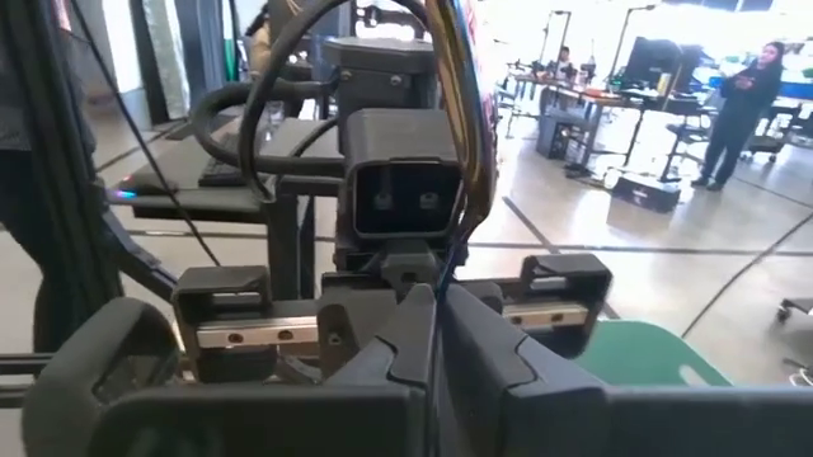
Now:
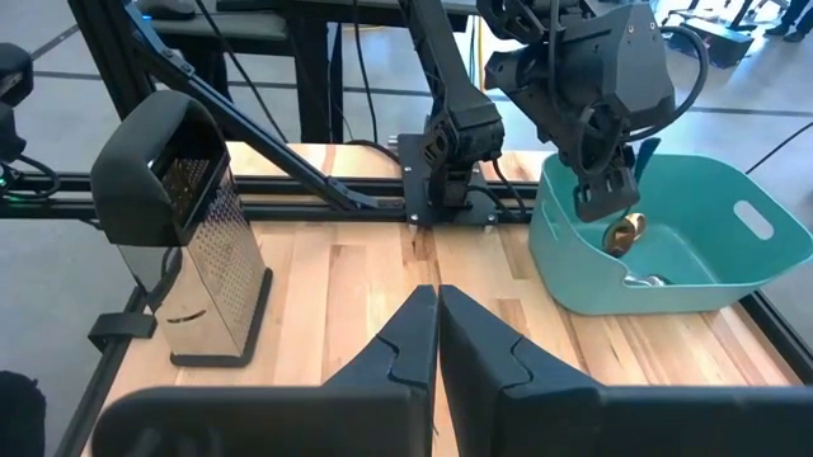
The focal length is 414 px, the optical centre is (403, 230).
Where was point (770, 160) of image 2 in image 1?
[723, 297]
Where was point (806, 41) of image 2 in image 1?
[725, 190]
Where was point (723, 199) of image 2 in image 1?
[667, 362]
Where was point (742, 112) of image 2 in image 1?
[688, 251]
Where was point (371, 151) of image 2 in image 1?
hidden
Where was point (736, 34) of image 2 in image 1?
[665, 186]
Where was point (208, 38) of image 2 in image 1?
[187, 210]
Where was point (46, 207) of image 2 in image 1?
out of view
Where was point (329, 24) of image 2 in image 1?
[300, 197]
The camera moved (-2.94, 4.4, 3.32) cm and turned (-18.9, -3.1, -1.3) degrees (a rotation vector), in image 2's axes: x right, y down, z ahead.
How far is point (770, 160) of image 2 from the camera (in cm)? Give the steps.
In image 1: (723, 297)
Lens distortion: small
Corrected for the turn = (723, 297) rotated by (18.9, 3.1, 1.3) degrees = (760, 167)
Parallax in x = 760 - 770 = -10 px
Pixels from centre = 760 - 403 = 357 px
Depth = (focal length × move right - pixels from centre × move ahead) / parallax = (414 × (-2.94) - 357 × 3.32) / (-10) = (-1217.16 - 1185.24) / (-10) = -2402.4 / (-10) = 240.2 cm
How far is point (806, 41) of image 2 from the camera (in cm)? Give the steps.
In image 1: (725, 190)
Lens distortion: small
Corrected for the turn = (725, 190) rotated by (18.9, 3.1, 1.3) degrees = (798, 45)
Parallax in x = 798 - 806 = -8 px, too small to triangulate
Depth by eye ≈ 390.1 cm
